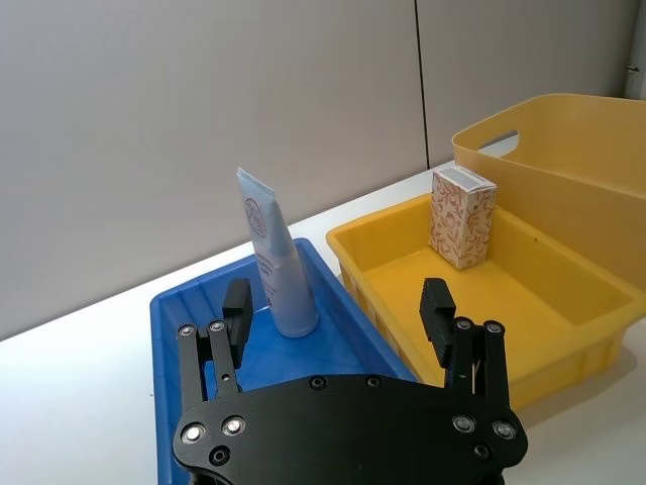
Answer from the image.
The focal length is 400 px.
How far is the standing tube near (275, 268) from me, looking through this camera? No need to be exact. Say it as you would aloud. Three hundred sixty-five millimetres
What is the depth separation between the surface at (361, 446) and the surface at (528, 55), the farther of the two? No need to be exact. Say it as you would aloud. Five hundred fifty-nine millimetres
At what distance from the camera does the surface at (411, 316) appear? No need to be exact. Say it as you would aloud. Four hundred ten millimetres
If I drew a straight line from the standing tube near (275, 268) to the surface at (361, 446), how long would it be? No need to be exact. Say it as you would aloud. Two hundred seventy-three millimetres
